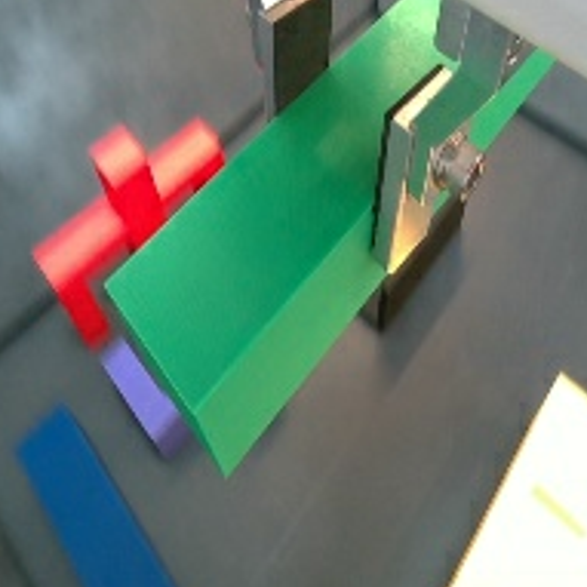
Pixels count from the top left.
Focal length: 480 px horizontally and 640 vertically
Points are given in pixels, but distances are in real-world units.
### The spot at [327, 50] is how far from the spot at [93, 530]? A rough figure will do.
about 262 millimeters

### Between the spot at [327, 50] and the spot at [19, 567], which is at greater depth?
the spot at [19, 567]

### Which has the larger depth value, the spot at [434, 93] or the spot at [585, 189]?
the spot at [585, 189]

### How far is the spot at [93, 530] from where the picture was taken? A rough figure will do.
about 304 millimeters

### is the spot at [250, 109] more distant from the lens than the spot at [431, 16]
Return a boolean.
true

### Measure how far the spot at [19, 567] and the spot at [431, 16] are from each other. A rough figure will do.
about 358 millimeters

